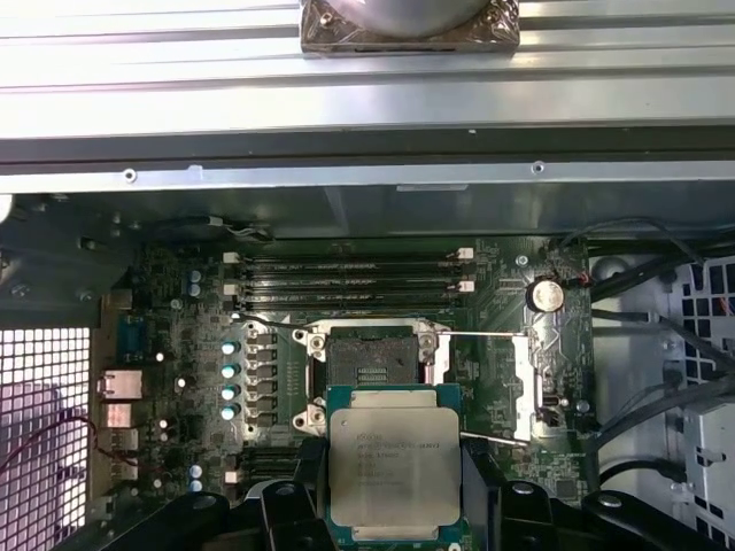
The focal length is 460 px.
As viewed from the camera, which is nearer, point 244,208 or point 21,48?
point 244,208

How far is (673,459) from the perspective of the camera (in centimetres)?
29.8

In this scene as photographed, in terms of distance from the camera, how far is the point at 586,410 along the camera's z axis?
11.36 inches

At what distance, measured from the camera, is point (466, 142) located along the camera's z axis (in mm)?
152

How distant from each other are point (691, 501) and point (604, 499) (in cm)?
26.0

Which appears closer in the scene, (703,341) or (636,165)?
(636,165)

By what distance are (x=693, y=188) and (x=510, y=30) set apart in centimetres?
21.4

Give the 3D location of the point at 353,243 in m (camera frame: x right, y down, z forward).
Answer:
(-0.008, -0.024, 0.300)

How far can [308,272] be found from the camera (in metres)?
0.299

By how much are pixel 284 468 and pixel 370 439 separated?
0.160 meters

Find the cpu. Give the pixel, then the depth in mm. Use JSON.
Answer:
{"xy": [394, 464], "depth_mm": 150}

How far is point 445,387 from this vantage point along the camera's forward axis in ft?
0.524

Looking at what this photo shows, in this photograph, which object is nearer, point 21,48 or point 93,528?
point 93,528

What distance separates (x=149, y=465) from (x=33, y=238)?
16.8cm

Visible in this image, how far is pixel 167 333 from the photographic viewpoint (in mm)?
299

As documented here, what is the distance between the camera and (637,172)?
151 mm

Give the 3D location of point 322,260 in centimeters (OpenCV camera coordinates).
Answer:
(-2.8, -1.4, 29.9)

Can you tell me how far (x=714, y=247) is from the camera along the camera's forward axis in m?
0.273
